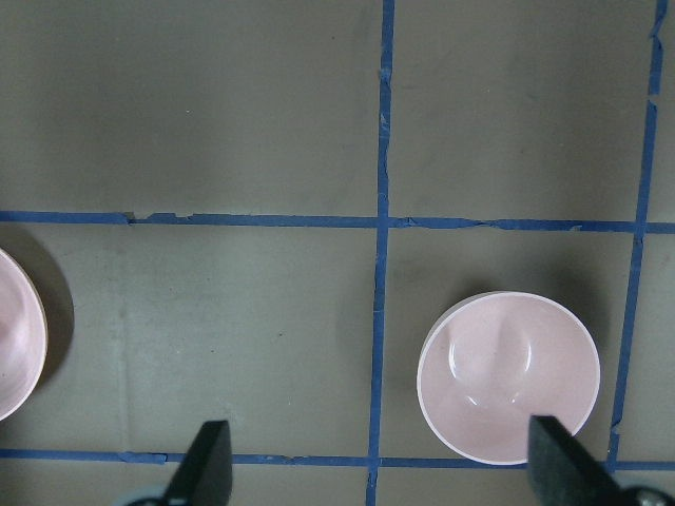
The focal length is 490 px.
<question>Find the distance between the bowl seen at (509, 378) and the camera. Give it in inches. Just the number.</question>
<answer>18.3</answer>
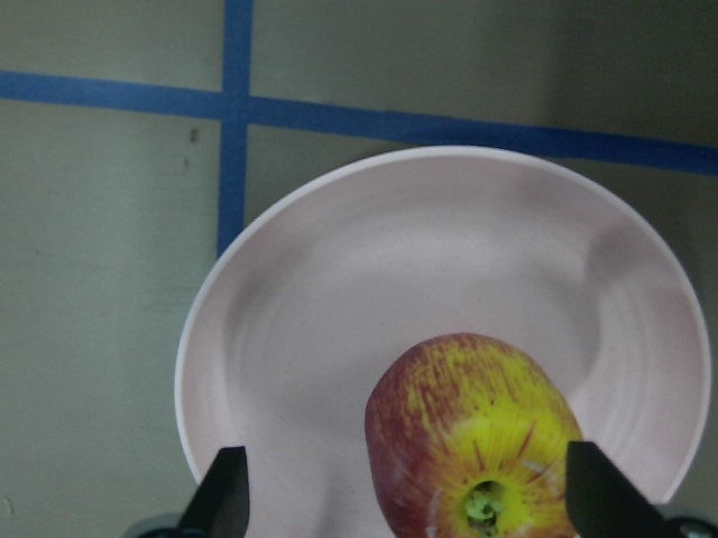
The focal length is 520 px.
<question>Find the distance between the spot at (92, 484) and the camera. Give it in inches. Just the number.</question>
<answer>9.5</answer>
